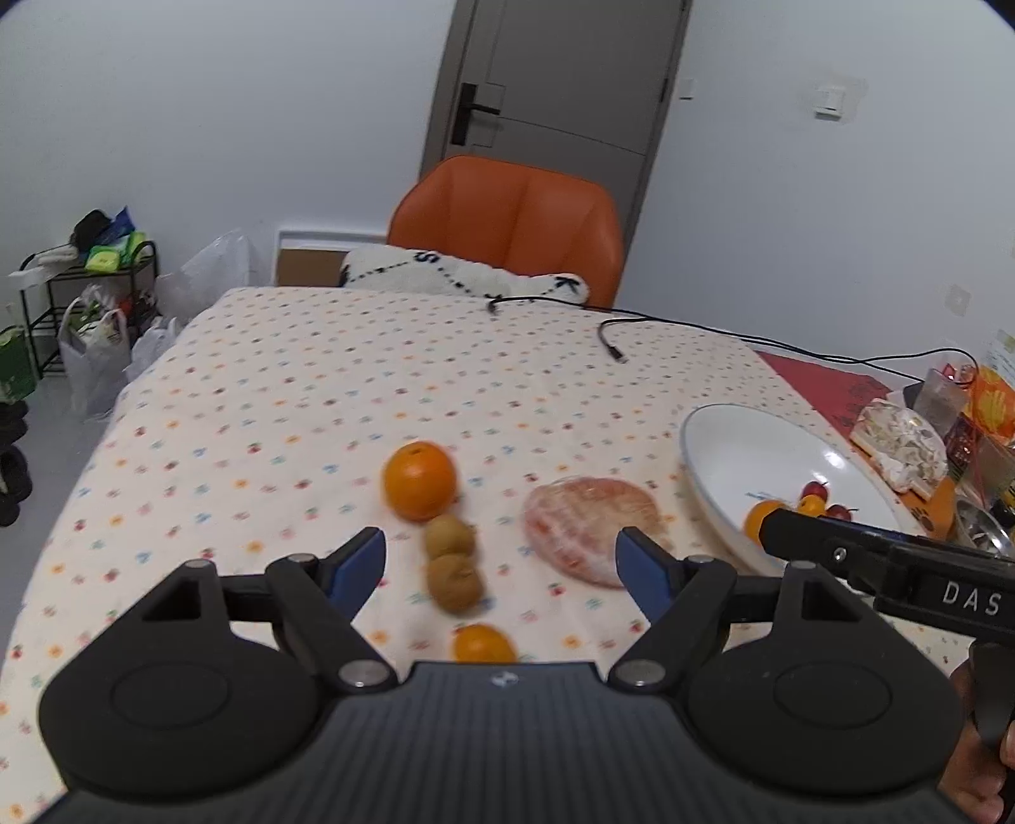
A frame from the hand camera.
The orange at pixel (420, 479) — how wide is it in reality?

39 mm.

